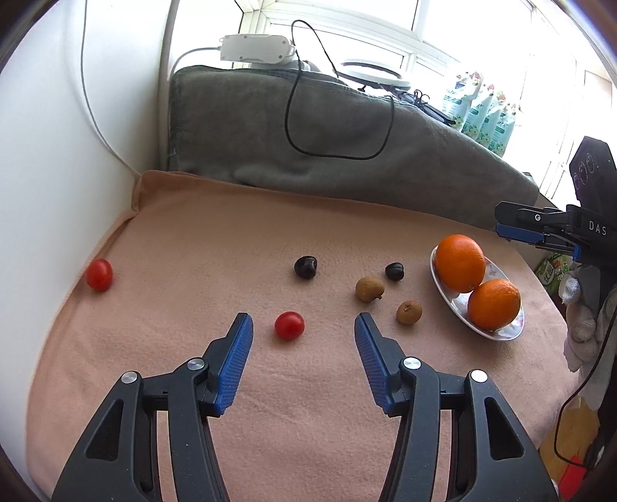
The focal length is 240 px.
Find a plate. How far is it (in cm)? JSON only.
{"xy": [500, 335], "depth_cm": 19.9}
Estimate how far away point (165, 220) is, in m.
0.276
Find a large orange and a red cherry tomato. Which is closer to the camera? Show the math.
Large orange: at (459, 256), depth ≈ 22.7 cm
Red cherry tomato: at (290, 323), depth ≈ 18.8 cm
Compare the depths: 18.8 < 22.7
Answer: red cherry tomato
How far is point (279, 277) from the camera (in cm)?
24.6
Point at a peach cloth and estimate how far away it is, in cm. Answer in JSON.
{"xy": [200, 251], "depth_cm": 24.9}
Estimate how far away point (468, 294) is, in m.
0.274
